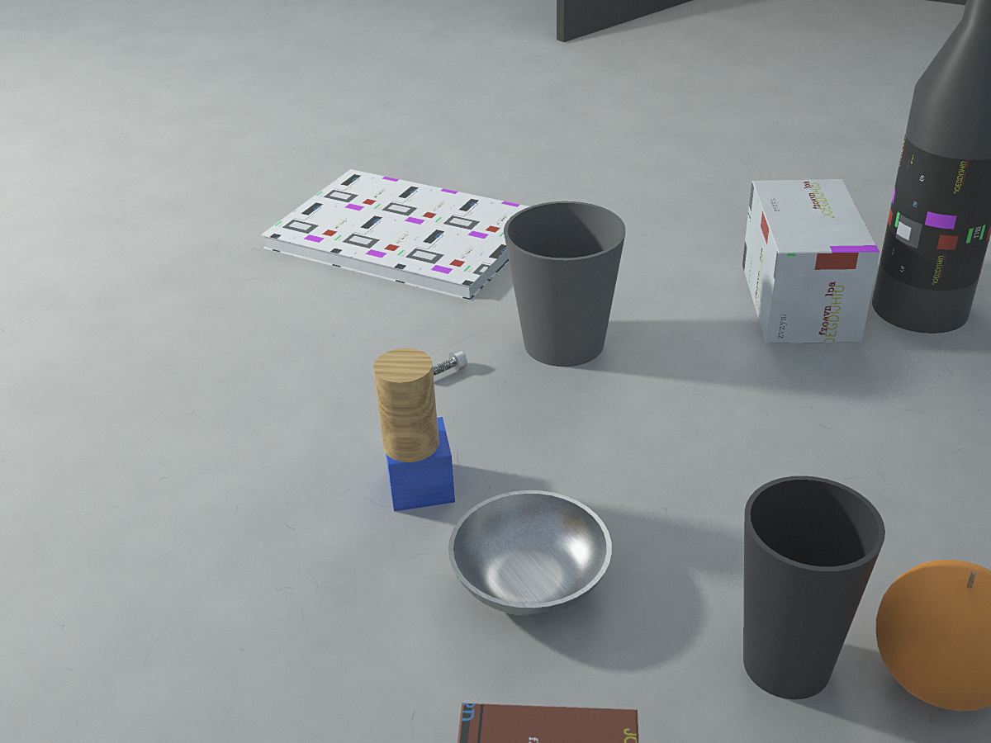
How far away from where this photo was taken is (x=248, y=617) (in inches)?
25.68

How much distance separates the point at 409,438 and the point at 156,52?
989 mm

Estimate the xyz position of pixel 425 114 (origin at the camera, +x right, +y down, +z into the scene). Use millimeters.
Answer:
(-81, -298, 1259)

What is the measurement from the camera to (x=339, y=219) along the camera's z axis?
1.026m

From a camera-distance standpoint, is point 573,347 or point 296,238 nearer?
point 573,347

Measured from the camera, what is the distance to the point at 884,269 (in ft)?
2.853

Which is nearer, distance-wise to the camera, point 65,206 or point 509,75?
point 65,206

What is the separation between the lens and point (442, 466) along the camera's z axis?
0.707 m

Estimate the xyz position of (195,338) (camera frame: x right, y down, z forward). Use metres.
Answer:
(-0.247, -0.027, 0.897)

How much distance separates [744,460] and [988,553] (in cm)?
16.3

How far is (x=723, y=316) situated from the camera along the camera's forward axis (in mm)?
897

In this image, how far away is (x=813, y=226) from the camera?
2.771 ft

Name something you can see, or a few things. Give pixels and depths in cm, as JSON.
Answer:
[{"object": "box", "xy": [808, 262], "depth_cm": 81.8}, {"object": "cup", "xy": [799, 596], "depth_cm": 53.4}]

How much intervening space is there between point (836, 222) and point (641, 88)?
1.675 ft

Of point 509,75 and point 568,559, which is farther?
point 509,75

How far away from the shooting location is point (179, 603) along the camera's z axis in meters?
0.663

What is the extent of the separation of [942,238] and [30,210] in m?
0.853

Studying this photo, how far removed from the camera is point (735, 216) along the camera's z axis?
103.5 centimetres
